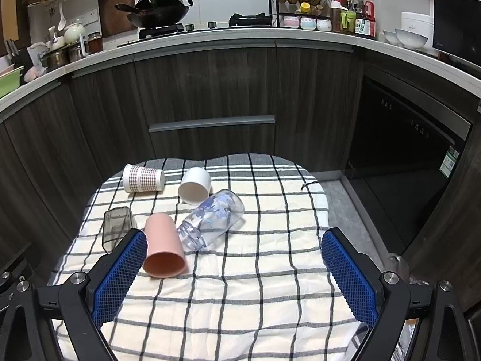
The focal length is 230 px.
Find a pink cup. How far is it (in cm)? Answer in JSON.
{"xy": [161, 248], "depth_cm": 32.3}
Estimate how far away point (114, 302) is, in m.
0.069
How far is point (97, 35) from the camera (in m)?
1.047
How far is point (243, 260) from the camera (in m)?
0.376
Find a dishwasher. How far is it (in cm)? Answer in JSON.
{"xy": [406, 151], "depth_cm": 61.3}
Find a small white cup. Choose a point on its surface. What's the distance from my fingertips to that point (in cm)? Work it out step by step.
Where the fingertips would meet: pixel (236, 230), depth ≈ 12.9 cm
Small white cup: pixel (194, 184), depth ≈ 46.4 cm
Forward = object depth - fingertip depth = 46.4 - 12.9 = 33.5 cm
Right of the fingertips ≈ -8.4 cm
Down from the fingertips ≈ -0.1 cm
Straight-line distance = √(forward² + right² + down²) = √(33.5² + (-8.4)² + (-0.1)²) = 34.5 cm
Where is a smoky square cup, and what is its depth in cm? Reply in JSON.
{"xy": [115, 227], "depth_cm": 37.3}
